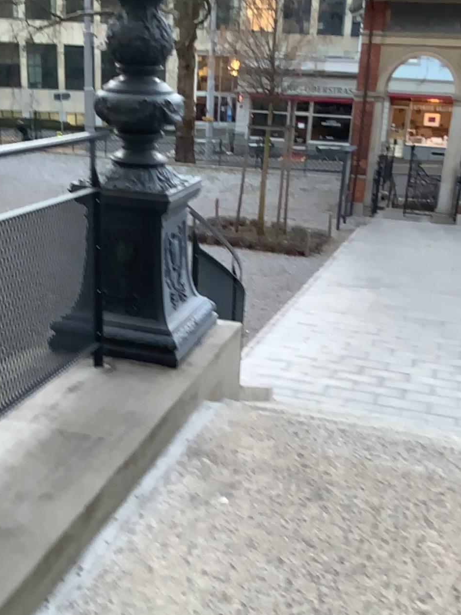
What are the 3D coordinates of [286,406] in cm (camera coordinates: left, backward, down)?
(-26, -358, 46)

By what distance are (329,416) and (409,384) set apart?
71 cm

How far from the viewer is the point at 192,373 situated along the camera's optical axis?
3376 mm

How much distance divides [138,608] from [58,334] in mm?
1281

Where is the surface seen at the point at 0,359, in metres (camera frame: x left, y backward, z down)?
(0.79, -2.60, 0.18)

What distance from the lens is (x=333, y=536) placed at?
252 cm

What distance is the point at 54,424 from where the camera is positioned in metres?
2.82

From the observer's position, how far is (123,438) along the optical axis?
9.06 ft

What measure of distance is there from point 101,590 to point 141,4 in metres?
2.29

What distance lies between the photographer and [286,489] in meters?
2.79

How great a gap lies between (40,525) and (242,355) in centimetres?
213

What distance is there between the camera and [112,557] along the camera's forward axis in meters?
2.35

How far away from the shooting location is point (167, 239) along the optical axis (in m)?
3.54

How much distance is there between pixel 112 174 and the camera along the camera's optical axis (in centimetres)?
331

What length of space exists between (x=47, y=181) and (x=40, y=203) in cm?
10

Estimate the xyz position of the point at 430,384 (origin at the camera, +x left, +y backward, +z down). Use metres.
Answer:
(-1.04, -3.99, 0.40)

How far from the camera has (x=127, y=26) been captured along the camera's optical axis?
10.4 feet
